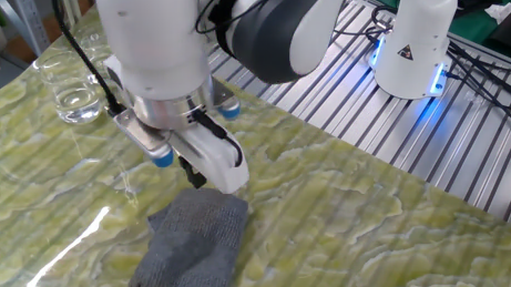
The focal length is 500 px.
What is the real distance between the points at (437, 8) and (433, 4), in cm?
0.9
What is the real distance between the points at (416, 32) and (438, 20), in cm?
5.0
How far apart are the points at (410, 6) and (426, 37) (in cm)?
7.1
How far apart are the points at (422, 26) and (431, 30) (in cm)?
2.1
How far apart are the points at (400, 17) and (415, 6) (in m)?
0.055
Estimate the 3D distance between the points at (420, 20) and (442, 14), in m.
0.043
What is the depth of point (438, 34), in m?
1.005
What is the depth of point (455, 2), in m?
0.973
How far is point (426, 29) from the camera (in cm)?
98.8
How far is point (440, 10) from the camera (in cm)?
95.8
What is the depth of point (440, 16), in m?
0.965
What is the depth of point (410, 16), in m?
0.983
